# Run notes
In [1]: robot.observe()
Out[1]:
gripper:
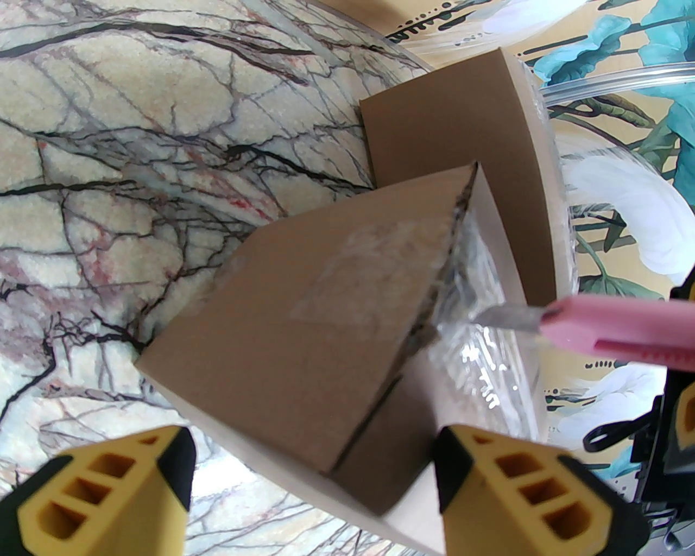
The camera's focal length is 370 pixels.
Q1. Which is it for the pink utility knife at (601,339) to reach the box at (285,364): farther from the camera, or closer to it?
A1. farther

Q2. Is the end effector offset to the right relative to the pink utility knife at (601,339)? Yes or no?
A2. no

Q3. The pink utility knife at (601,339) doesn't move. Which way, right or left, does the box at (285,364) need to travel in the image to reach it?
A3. right

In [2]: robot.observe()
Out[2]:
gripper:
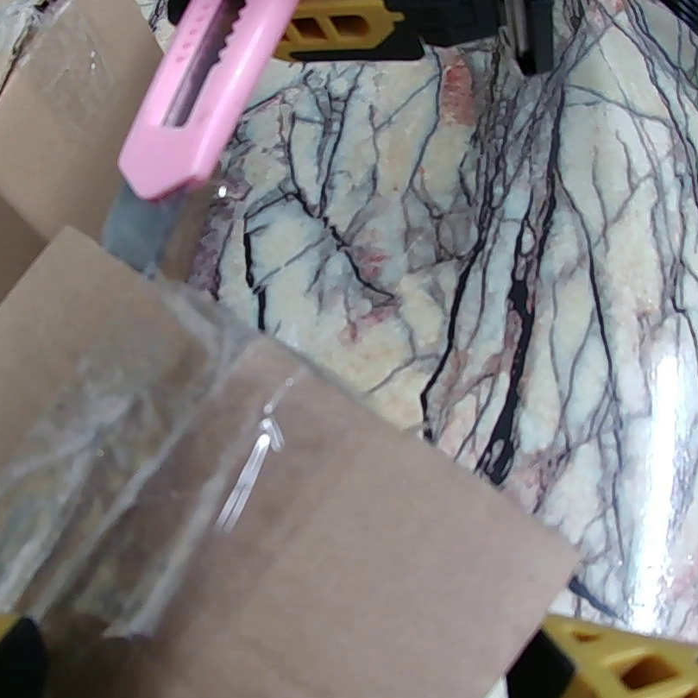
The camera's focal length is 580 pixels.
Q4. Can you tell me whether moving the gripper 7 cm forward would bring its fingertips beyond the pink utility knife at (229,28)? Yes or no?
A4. no

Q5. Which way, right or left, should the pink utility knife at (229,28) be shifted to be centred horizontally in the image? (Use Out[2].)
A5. right

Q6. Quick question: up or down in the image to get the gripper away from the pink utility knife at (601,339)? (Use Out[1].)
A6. down

